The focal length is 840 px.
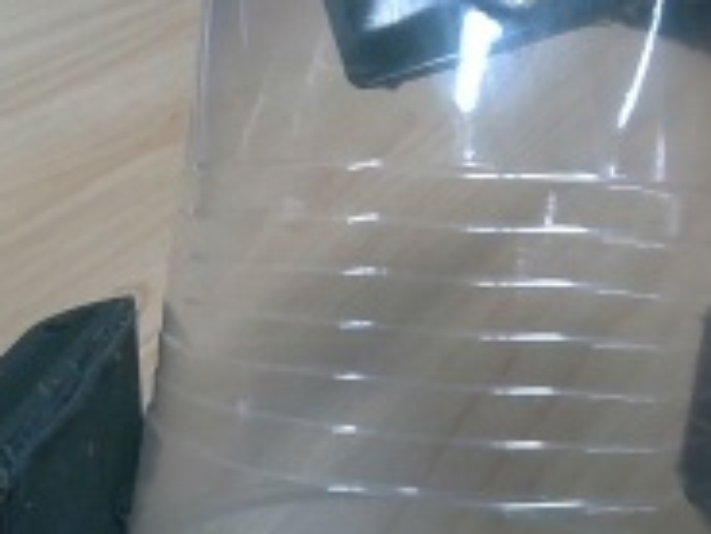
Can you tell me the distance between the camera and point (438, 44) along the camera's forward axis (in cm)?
7.0

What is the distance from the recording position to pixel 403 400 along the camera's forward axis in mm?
70

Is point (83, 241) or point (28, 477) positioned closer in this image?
point (28, 477)

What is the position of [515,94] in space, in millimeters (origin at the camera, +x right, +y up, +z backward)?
(13, 14, -69)

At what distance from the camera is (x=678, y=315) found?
0.07 m

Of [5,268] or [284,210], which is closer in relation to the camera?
[284,210]

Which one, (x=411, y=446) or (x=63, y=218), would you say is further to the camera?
(x=63, y=218)

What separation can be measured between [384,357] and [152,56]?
308 millimetres

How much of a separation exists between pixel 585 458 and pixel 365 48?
3.9 cm

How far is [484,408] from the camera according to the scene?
69 millimetres

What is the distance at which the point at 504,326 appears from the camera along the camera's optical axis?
0.225 ft

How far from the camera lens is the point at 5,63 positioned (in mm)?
340

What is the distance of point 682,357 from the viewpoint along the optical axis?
0.07m

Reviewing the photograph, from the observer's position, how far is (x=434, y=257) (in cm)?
6.9

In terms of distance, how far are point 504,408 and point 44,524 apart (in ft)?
0.13

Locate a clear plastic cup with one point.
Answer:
(450, 253)

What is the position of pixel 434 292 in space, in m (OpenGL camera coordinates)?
(0.006, -0.002, -0.069)

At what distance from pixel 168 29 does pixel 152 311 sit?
186 mm
